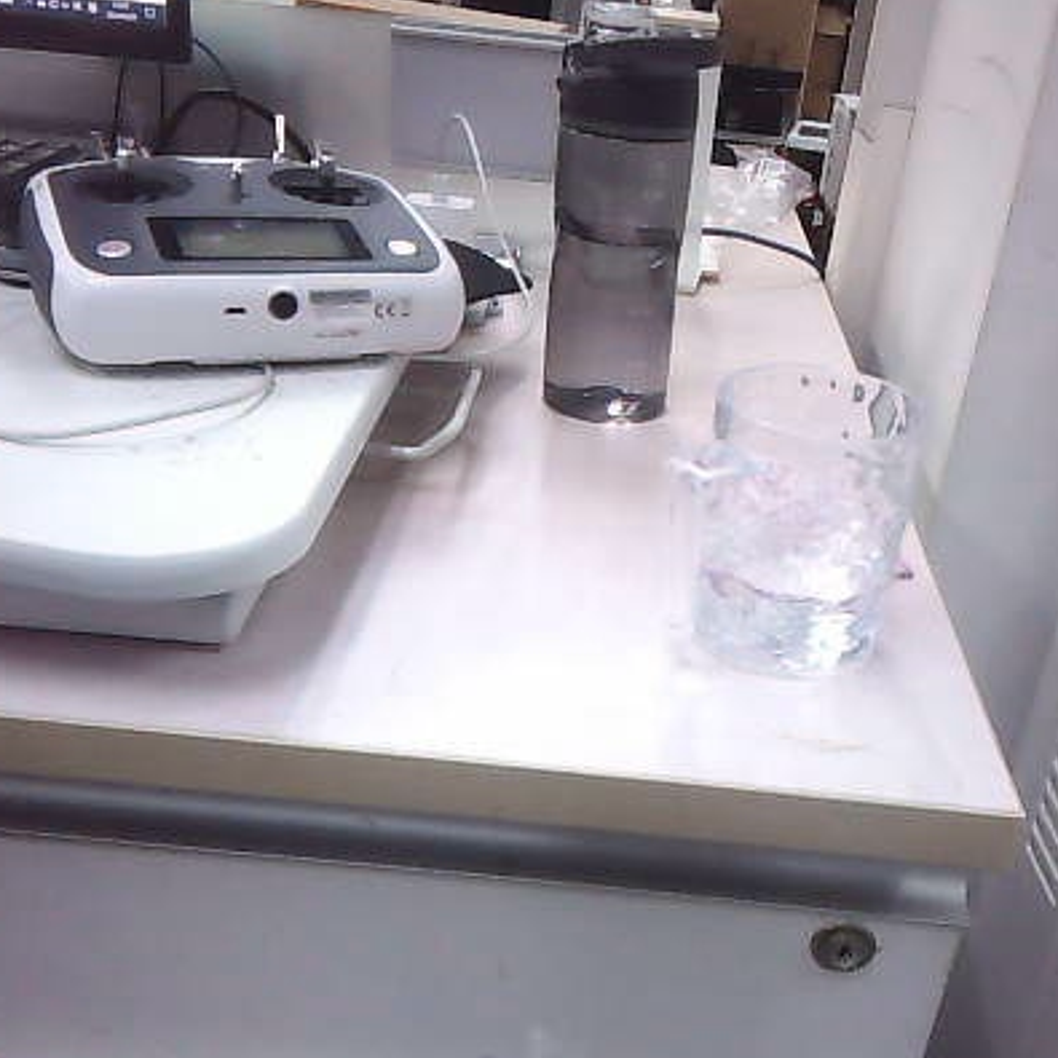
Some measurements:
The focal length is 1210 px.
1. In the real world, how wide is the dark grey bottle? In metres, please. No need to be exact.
approximately 0.07 m
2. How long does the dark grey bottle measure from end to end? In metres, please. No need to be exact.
approximately 0.19 m
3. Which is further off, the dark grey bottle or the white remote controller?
the dark grey bottle
